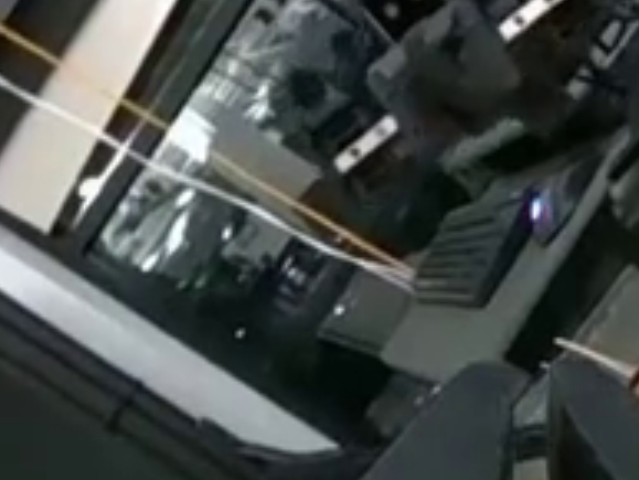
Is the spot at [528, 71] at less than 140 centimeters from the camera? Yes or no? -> yes
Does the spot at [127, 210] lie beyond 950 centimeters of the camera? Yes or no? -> no
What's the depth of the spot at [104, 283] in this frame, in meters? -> around 3.924 meters
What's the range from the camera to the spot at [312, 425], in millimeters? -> around 3854 millimeters
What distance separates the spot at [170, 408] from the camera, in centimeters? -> around 79.3 centimeters
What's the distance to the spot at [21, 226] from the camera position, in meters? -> around 3.903 meters
